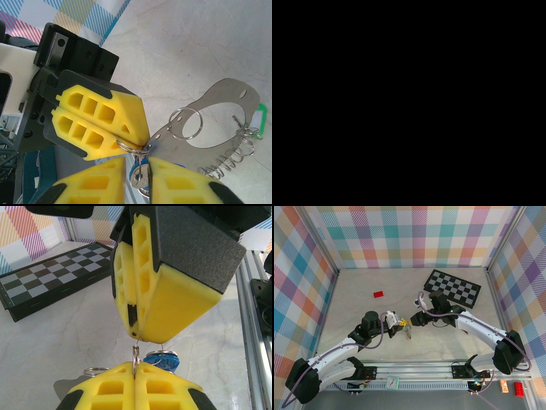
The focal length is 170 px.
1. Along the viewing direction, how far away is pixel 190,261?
69 mm
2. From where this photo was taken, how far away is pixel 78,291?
468 mm
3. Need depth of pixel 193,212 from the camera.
73 mm
